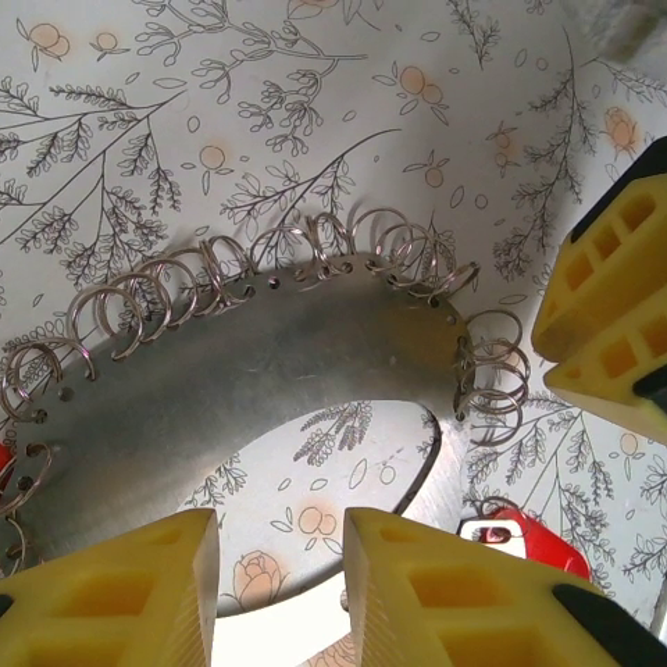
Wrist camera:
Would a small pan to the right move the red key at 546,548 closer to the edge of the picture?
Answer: no
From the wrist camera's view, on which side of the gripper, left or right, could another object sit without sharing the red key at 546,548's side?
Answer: left
